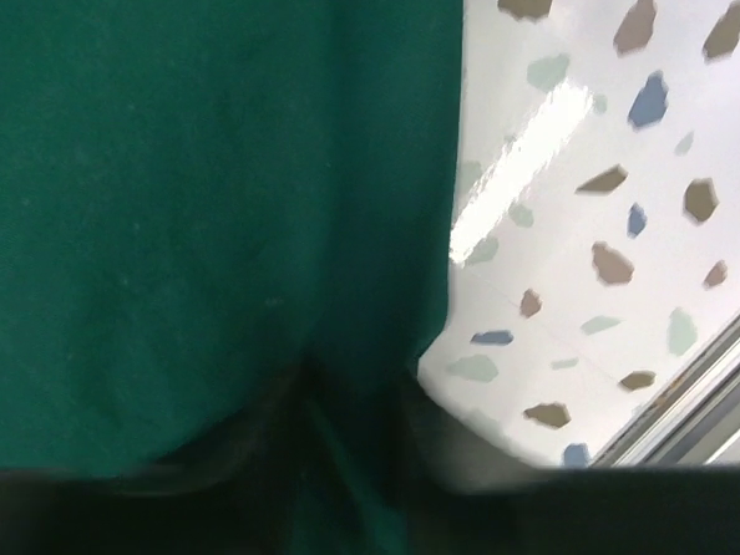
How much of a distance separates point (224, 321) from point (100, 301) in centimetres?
4.2

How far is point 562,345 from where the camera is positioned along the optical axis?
0.195m

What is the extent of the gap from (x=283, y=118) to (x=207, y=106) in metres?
0.024

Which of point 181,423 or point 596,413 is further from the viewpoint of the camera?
point 596,413

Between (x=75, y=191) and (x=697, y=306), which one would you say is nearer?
(x=75, y=191)

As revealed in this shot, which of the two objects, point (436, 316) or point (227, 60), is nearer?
point (227, 60)

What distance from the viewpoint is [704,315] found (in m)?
0.191

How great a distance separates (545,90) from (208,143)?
0.117 metres

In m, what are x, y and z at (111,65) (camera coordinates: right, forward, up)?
(-0.080, 0.150, 0.065)

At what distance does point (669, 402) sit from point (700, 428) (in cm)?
2.1

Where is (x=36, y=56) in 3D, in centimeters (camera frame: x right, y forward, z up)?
(-10.1, 14.9, 6.7)

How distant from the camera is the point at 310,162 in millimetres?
162

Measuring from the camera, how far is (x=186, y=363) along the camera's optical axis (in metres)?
0.175

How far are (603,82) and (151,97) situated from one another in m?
0.153

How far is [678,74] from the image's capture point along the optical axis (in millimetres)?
169

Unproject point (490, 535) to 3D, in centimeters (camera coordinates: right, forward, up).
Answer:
(0.8, 3.0, -1.6)

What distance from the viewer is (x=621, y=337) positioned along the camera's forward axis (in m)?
0.194

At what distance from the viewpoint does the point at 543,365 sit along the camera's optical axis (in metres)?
0.197

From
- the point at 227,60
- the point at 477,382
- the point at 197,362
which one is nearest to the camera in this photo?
the point at 227,60

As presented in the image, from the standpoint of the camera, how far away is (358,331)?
0.168 metres

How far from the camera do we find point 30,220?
0.520 ft

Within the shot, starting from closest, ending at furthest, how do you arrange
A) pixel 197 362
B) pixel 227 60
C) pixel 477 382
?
pixel 227 60 → pixel 197 362 → pixel 477 382
